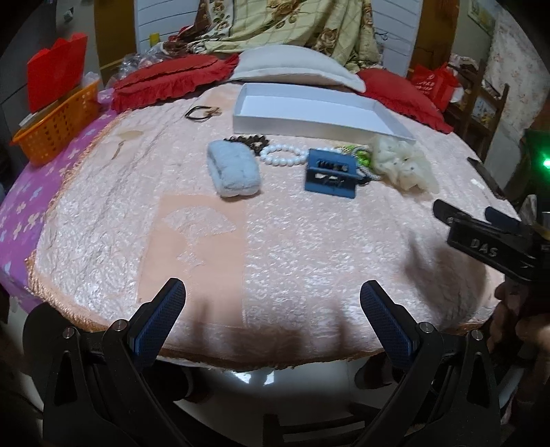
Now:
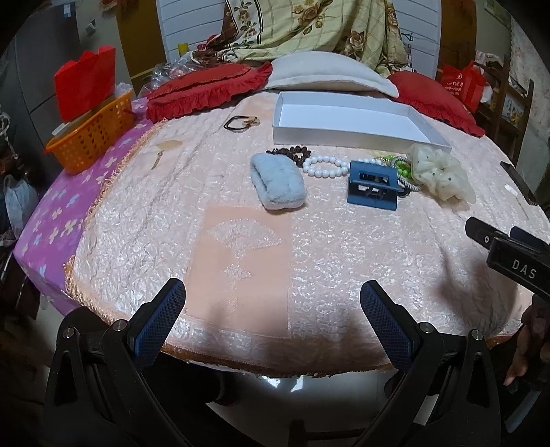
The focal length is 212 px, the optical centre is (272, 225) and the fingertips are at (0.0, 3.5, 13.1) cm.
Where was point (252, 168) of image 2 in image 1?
[208, 156]
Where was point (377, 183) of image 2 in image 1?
[336, 171]
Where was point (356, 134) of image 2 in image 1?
[318, 124]
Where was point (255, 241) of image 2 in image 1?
[208, 228]
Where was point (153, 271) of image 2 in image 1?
[108, 261]
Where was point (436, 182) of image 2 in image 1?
[398, 172]
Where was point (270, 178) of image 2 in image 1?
[224, 165]
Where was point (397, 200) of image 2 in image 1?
[356, 188]
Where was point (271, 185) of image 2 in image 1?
[225, 171]
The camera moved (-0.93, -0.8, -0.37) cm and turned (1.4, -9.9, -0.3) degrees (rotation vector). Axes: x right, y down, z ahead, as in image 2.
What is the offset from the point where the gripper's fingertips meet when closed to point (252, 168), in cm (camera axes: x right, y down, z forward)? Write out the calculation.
Match in image 1: (208, 156)
Lens distortion: small
Corrected for the turn = (208, 156) rotated by (-1.4, 9.9, 0.3) degrees = (247, 164)
Parallax in x = 247 - 252 = -5 px, too small to triangulate
Depth by eye ≈ 26.2 cm
Right of the camera ≈ -2.5 cm
Down from the camera ≈ -7.2 cm
From the fingertips = (right, down, depth) - fingertips = (-2.5, -7.2, 26.2) - (0.0, 3.5, 13.1) = (-2.5, -10.7, 13.1) cm
Would closing now pinch that exact spot? no
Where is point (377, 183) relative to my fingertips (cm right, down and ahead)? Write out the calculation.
Match in image 1: (336, 171)
Lens distortion: too large to triangulate
Depth by eye ≈ 21.4 cm
Right of the camera ≈ 11.8 cm
Down from the camera ≈ -4.7 cm
From the fingertips = (right, down, depth) - fingertips = (11.8, -4.7, 21.4) - (0.0, 3.5, 13.1) = (11.8, -8.2, 8.3) cm
Would closing now pinch that exact spot? no
